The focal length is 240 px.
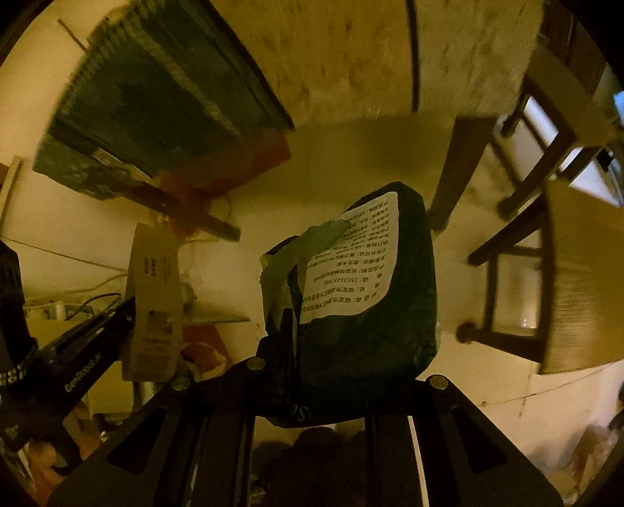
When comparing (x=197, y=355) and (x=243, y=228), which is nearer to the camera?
(x=197, y=355)

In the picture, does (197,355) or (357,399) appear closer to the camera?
(357,399)

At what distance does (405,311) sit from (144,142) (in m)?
0.335

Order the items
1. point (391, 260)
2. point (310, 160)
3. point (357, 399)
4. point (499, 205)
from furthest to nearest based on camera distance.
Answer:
point (310, 160), point (499, 205), point (391, 260), point (357, 399)

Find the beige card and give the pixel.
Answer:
[152,304]

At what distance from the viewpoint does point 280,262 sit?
0.119 meters

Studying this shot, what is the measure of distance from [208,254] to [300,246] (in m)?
0.856

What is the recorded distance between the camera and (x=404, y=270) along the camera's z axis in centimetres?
7.3

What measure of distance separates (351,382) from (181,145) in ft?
1.035

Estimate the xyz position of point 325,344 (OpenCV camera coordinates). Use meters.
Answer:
(0.007, 0.028, 0.075)

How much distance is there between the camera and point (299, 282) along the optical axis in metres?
0.107

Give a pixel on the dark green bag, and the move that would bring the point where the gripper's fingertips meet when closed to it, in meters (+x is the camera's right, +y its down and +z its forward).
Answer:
(371, 332), offset (0.018, -0.015, -0.063)

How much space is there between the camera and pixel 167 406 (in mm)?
51

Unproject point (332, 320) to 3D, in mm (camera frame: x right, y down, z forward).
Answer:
(9, 21, 80)

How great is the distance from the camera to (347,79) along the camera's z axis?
16.5cm

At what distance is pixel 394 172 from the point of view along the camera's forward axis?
0.703 meters

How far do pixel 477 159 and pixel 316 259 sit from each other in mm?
346

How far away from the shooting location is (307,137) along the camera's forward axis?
846 millimetres

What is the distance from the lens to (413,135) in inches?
27.71
